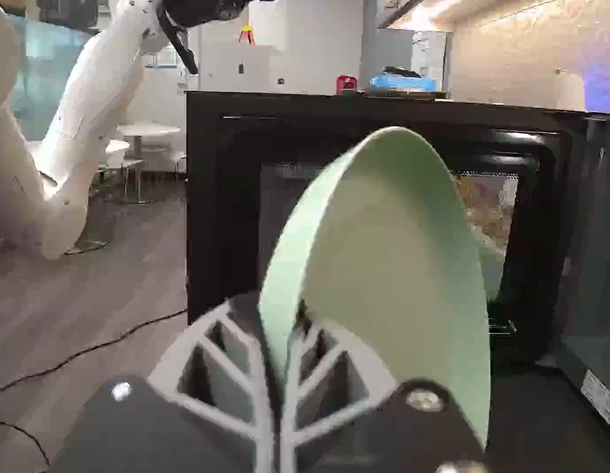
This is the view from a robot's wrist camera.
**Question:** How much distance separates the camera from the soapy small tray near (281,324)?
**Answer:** Not found

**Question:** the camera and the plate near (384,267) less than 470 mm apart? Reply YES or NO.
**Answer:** YES

